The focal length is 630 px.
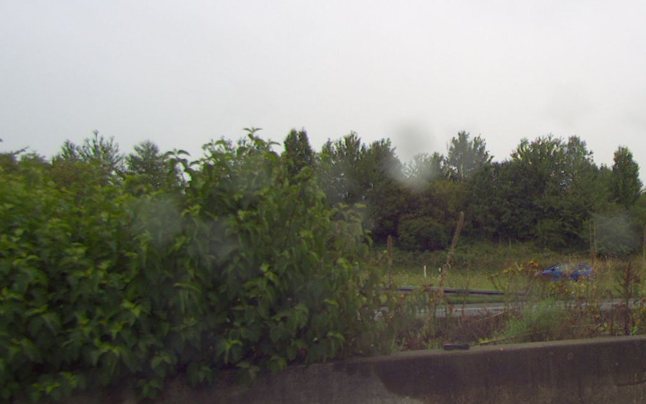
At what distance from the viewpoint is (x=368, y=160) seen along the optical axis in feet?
197

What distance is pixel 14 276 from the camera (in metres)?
2.90

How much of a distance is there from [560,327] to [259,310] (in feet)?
7.71

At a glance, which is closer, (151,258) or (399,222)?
(151,258)

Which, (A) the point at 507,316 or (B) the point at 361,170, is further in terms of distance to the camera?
(B) the point at 361,170

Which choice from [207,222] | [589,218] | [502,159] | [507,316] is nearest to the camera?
[207,222]

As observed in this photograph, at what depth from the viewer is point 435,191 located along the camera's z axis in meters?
56.7

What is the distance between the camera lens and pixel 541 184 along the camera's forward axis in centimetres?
5575

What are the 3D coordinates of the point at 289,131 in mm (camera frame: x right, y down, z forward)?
(-3076, -6658, 64683)

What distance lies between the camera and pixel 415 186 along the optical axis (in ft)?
189

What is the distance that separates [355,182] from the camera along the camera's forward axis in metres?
57.2

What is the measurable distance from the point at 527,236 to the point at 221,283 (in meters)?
54.1

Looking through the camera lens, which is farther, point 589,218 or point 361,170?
point 361,170

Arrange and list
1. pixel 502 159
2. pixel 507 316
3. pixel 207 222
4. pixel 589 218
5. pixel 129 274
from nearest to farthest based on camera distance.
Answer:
pixel 129 274 < pixel 207 222 < pixel 507 316 < pixel 589 218 < pixel 502 159

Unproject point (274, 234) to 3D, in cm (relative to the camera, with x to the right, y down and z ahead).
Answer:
(-25, 17, 350)

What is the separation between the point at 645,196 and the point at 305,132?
33.9 metres

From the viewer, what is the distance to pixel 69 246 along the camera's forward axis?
131 inches

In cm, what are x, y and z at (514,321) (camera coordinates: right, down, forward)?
(144, 86, 459)

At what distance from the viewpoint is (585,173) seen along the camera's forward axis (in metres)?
57.4

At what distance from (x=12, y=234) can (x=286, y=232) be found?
1.25 meters

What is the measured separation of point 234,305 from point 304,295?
1.15 ft

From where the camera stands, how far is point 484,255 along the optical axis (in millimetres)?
51829

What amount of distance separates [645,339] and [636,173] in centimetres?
5900
